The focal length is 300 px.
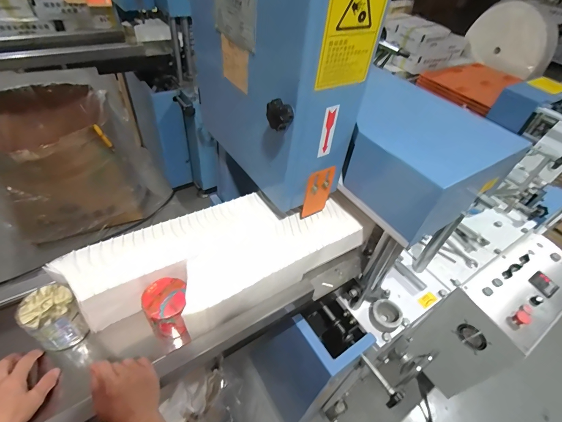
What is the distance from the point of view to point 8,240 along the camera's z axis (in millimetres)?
1448

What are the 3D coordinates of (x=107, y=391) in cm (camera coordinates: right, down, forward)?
(-25.3, 26.3, 43.1)

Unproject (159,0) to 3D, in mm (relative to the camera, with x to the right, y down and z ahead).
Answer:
(-637, -1098, 1543)

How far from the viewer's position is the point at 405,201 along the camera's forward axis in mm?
695

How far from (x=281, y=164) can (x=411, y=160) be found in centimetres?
30.1

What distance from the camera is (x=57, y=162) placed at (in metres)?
1.32

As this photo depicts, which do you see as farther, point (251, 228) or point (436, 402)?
point (436, 402)

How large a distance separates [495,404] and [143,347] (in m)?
1.48

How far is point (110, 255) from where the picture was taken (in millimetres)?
573

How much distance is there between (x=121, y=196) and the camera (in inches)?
67.20

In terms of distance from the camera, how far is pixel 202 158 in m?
1.79

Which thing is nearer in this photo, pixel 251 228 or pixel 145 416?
pixel 145 416

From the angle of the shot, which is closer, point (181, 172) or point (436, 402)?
point (436, 402)

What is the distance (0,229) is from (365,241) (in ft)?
5.62

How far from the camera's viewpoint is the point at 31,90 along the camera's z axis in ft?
5.12

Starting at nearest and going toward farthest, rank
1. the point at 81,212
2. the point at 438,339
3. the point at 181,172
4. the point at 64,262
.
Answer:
the point at 64,262 < the point at 438,339 < the point at 81,212 < the point at 181,172

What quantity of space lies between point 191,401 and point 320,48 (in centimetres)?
79.0

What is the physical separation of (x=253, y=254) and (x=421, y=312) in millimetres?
528

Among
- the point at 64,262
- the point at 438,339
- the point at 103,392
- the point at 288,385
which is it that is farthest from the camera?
the point at 288,385

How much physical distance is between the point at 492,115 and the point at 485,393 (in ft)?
5.82

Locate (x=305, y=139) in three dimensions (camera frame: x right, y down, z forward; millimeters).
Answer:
(42, -124, 516)

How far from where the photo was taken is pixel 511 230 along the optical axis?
1.12m

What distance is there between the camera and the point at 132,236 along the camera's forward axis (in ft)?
1.95
